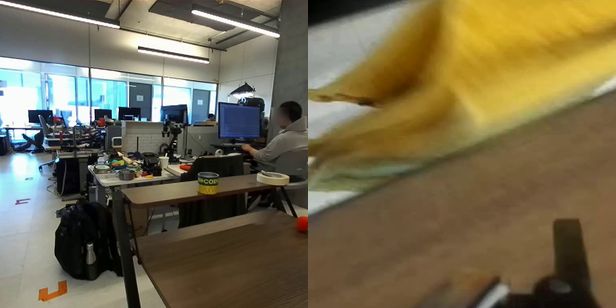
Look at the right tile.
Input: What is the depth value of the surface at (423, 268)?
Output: 233 millimeters
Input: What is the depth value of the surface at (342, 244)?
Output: 225 millimeters
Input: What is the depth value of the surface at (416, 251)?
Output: 232 millimeters
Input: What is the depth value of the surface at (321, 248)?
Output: 223 millimeters
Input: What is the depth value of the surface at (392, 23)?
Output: 909 millimeters
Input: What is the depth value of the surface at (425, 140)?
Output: 218 millimeters
